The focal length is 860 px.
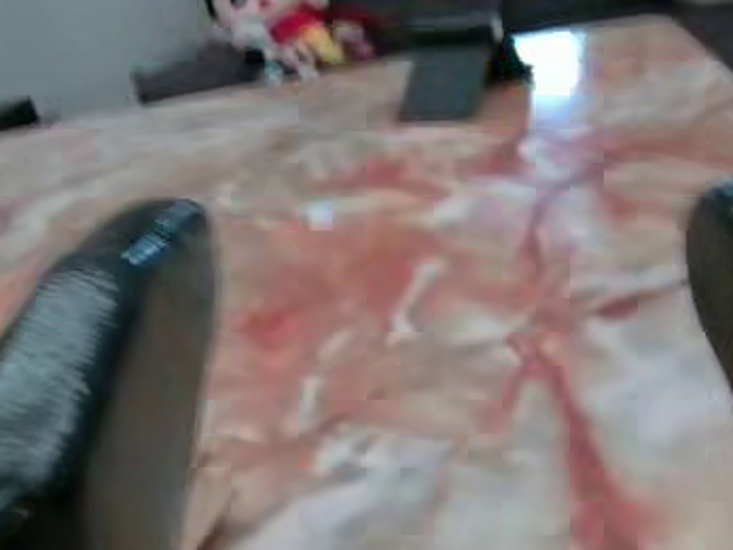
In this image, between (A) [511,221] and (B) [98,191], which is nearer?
(A) [511,221]

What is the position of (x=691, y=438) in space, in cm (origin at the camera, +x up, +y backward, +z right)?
(-5.2, -27.3, 10.3)

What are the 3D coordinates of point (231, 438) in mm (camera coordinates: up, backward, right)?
(-62, -323, -51)

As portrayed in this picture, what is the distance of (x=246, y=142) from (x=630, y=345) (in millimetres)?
451

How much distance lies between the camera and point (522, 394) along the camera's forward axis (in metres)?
0.311

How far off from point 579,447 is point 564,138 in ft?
1.042

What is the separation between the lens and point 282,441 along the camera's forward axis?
12.41 inches

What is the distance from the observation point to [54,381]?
0.063 metres

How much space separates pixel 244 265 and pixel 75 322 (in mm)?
406

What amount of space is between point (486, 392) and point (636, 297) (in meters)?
0.085

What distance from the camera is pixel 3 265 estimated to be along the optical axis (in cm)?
55.4

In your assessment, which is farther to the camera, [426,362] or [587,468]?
[426,362]

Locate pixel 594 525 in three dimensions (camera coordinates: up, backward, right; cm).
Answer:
(-7.2, -24.8, 6.6)

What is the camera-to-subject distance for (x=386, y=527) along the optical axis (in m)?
0.263

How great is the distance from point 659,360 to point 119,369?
0.279m

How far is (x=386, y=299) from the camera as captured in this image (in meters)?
0.400

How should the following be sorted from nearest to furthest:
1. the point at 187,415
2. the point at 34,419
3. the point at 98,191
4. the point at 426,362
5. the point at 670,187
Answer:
the point at 34,419
the point at 187,415
the point at 426,362
the point at 670,187
the point at 98,191

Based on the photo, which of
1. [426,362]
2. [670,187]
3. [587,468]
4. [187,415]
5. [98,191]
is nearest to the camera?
[187,415]

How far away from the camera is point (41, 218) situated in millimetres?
630

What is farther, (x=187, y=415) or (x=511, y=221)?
(x=511, y=221)

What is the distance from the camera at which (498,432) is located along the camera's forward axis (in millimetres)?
295

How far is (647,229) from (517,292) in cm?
8.0

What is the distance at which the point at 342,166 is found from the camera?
59.6cm
